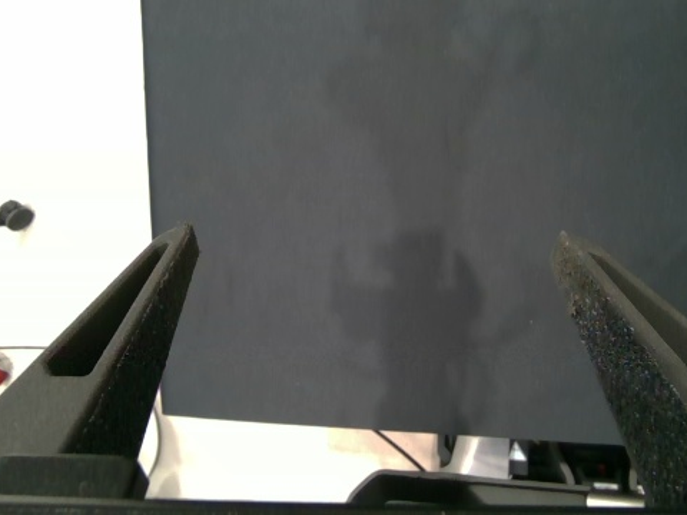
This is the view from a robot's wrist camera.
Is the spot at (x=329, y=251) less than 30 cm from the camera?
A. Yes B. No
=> B
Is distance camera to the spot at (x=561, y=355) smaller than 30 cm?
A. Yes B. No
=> B
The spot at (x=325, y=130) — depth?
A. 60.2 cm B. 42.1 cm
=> B
